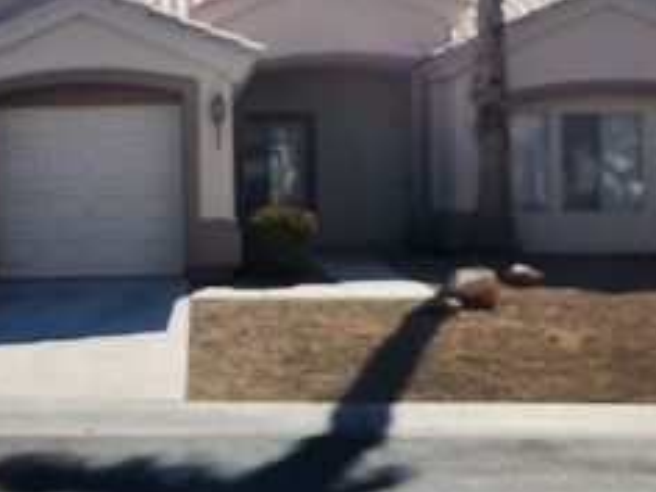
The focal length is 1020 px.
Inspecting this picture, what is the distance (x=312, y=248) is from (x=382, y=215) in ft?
5.50

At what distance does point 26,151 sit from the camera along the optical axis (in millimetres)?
13909

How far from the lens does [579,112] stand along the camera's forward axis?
58.3ft

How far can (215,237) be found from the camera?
44.9 ft

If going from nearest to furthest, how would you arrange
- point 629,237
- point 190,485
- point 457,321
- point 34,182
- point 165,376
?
point 190,485
point 165,376
point 457,321
point 34,182
point 629,237

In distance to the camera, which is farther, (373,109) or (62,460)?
(373,109)

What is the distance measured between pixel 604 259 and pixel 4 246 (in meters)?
9.14

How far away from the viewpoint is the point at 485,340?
1014 cm

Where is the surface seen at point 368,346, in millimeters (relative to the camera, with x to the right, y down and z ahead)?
(341, 914, 9768)

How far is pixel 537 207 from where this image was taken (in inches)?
699

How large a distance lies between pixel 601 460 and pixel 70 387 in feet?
13.0

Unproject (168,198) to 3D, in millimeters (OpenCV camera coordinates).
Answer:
(-2236, -658, 14150)

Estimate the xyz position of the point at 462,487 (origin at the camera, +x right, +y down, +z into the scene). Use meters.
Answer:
(0.74, 1.37, 6.16)

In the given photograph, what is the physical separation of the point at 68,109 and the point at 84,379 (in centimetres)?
647

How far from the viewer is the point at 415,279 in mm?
14140

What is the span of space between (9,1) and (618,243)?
10502 mm

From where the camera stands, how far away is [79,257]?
14.0 metres

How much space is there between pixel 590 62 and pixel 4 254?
996cm

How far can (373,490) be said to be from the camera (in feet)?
19.9

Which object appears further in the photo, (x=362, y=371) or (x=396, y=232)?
(x=396, y=232)

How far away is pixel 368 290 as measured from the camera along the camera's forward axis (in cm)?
1297

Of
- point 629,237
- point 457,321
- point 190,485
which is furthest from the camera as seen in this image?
point 629,237

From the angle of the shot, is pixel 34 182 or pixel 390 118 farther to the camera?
pixel 390 118
